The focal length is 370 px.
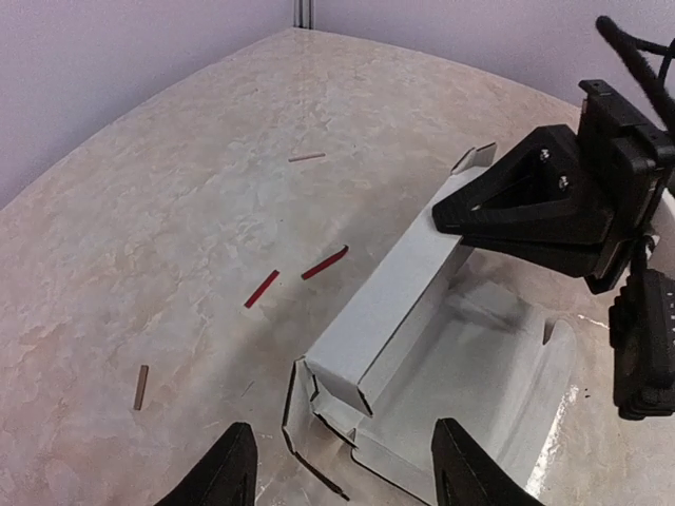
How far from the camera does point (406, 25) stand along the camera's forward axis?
0.603 meters

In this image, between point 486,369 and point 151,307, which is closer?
point 486,369

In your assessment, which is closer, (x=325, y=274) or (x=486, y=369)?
(x=486, y=369)

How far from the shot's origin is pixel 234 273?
260 millimetres

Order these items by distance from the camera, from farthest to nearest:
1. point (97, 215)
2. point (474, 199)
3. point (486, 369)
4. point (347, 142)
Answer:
point (347, 142) → point (97, 215) → point (486, 369) → point (474, 199)

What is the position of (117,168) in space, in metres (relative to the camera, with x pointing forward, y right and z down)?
(0.339, -0.233, -0.091)

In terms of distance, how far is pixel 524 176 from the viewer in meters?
0.167

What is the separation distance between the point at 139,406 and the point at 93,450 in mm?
44

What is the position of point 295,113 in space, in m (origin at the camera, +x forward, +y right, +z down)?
(0.407, -0.049, -0.162)

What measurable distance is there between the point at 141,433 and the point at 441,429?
0.595 feet

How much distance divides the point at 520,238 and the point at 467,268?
118mm

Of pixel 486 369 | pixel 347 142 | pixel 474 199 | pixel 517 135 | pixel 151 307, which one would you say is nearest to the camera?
pixel 474 199

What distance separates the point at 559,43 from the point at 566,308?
49.3cm

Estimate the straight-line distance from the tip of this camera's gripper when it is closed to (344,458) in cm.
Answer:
10.7

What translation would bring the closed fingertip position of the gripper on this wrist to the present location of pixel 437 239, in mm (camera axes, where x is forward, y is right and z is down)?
(68, 42, -57)

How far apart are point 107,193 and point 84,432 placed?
0.230 m

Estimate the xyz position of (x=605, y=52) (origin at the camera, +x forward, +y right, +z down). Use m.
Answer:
(0.446, 0.447, -0.337)

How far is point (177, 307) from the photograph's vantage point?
0.785 feet

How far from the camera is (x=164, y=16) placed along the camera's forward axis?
0.413 m

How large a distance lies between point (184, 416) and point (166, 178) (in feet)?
0.749

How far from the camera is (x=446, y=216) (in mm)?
163

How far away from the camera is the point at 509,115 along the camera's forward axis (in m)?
0.435

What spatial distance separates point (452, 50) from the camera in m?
0.584

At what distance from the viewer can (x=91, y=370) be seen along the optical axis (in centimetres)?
20.3

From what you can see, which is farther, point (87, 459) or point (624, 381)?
point (87, 459)

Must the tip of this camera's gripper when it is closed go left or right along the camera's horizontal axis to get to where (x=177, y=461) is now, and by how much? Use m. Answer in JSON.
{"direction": "left", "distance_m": 0.092}

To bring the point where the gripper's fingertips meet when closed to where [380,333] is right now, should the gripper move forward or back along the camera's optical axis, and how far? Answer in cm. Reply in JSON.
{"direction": "forward", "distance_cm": 3.9}
